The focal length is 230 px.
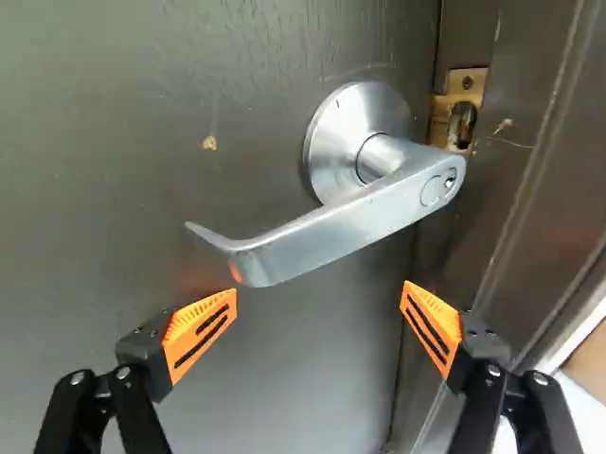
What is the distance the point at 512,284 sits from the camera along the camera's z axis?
167 mm

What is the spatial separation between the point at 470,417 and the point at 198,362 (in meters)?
0.158

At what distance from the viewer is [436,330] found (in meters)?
0.133

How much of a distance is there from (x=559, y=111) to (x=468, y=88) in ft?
0.161

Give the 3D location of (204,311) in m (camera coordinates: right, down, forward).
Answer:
(-0.064, 0.045, 0.135)

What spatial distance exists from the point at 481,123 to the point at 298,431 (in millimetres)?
344

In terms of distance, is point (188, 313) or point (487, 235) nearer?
point (188, 313)

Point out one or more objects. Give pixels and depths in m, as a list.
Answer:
- brass latch plate (469, 84): 0.136 m

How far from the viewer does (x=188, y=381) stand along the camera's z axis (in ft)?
0.539

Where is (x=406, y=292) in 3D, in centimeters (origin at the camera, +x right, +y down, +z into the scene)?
(7.4, 4.4, 17.5)

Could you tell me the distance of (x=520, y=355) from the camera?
18.5cm

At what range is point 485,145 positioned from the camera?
0.460 ft

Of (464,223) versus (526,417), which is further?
(464,223)

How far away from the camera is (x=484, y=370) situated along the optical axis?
10.2cm

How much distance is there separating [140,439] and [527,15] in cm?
24.2

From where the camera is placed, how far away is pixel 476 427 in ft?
0.264

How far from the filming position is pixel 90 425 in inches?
3.40

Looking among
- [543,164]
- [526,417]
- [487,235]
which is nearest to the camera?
[526,417]
